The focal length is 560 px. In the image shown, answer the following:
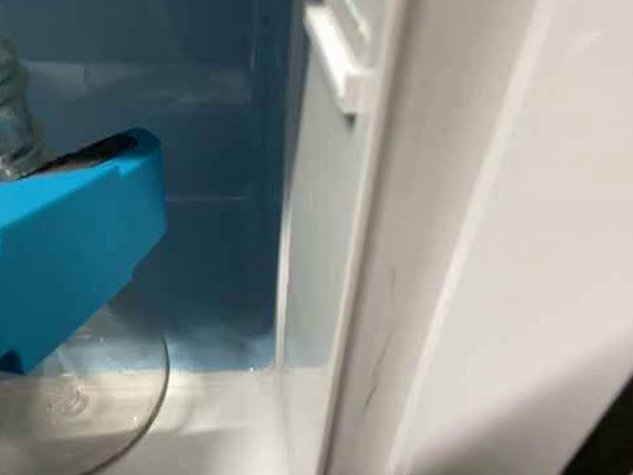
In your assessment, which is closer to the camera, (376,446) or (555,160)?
(555,160)

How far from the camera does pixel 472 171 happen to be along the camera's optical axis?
3.19 inches

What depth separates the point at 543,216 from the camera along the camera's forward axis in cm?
7.0

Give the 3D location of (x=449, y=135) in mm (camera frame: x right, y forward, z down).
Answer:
(18, 79, -14)

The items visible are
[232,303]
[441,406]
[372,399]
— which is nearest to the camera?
[441,406]

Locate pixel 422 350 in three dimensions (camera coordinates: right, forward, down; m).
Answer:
(0.018, 0.097, 0.019)

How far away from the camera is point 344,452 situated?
13.0cm

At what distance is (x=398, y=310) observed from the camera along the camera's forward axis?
0.101 m

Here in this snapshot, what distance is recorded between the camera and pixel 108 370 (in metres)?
0.219

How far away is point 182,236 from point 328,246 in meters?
0.190

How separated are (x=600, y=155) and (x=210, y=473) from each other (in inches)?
6.83

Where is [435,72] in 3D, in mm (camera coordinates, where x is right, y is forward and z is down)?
(15, 74, -21)

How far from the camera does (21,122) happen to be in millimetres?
128

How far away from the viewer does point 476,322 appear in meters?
0.084

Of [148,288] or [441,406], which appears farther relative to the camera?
[148,288]

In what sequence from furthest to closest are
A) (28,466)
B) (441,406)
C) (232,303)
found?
1. (232,303)
2. (28,466)
3. (441,406)

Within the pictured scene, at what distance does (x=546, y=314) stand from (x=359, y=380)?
0.161 feet

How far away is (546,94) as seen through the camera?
0.219ft

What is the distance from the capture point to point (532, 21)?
67mm

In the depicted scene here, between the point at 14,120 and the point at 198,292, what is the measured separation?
143mm

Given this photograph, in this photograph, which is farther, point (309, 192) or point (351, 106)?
point (309, 192)
